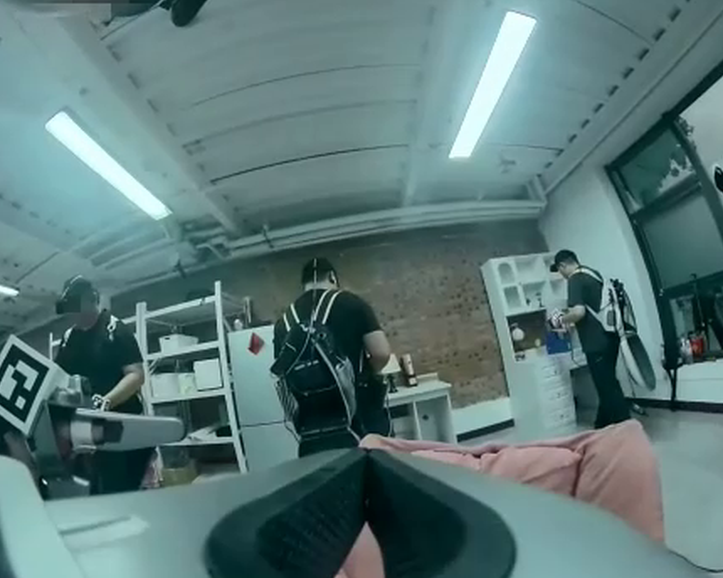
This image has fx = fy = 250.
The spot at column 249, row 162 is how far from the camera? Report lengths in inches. Roughly 86.8 in.
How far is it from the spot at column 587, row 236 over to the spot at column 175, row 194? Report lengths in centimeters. roughly 454.4 cm
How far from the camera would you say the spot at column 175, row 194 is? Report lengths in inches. 88.6 in or so.
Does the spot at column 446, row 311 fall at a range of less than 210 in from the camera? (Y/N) Y
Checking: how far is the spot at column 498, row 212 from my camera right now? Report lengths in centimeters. That's 293.6 cm.
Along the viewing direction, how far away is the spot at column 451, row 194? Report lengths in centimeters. 303.4 cm or so.
